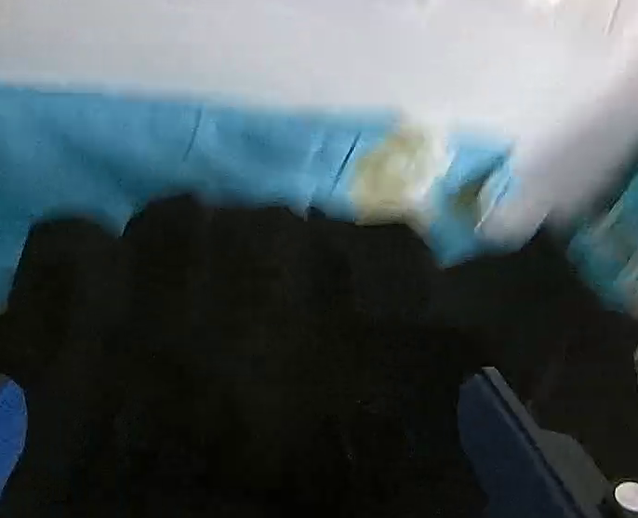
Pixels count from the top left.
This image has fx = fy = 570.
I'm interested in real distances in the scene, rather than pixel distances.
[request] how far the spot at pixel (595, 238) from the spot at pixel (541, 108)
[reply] 405 mm.
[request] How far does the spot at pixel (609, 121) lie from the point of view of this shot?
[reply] 647 mm.
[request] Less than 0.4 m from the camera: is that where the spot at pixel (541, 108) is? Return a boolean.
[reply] False
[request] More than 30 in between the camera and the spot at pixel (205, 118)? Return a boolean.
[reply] False
